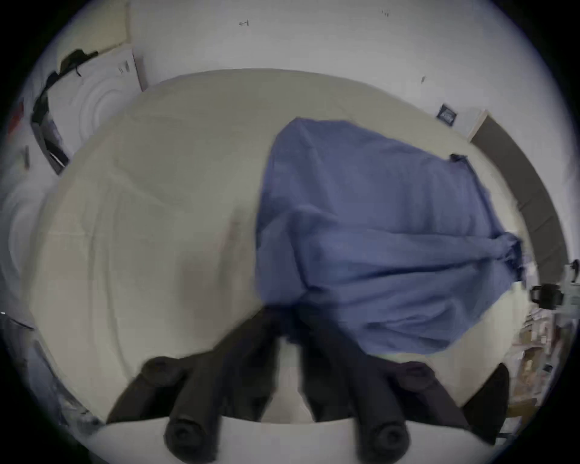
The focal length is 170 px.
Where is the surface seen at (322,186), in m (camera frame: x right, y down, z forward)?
(0.037, -0.053, 0.188)

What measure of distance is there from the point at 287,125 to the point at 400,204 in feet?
0.644

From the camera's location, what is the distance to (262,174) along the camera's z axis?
0.570 feet

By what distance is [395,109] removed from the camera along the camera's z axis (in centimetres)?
40.9

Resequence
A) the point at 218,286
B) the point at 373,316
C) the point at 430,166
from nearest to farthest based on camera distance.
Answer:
the point at 218,286, the point at 373,316, the point at 430,166

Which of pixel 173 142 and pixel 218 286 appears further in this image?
pixel 173 142

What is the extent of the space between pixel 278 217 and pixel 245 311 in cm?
8.3

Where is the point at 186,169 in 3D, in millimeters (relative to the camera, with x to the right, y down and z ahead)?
(-122, -74, 168)

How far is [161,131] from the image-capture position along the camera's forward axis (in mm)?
208

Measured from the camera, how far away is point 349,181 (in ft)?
0.651

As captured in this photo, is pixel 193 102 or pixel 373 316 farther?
pixel 193 102

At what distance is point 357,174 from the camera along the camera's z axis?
0.204 meters

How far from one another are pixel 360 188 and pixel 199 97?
0.422m

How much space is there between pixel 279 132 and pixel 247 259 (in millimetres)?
181

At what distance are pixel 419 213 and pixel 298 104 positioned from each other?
29.4cm

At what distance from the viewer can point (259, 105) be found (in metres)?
0.263

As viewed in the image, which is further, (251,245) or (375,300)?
(375,300)

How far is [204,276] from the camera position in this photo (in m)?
0.120

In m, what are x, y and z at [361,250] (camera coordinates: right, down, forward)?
(0.074, 0.019, 0.169)

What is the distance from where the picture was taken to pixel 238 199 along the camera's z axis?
0.156 metres

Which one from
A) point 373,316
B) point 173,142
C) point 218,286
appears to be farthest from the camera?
point 173,142

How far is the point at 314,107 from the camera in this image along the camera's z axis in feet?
0.917

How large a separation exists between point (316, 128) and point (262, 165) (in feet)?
0.372
